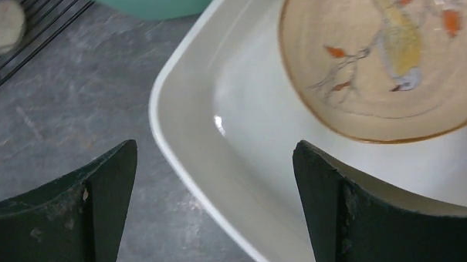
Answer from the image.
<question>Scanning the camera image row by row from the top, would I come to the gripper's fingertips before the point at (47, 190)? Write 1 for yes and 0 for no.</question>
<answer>1</answer>
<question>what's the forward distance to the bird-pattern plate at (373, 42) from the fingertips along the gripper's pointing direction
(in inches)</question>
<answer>5.9 in</answer>
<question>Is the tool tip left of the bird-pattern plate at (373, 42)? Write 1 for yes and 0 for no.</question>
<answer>1</answer>
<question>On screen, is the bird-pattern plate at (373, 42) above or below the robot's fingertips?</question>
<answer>above</answer>
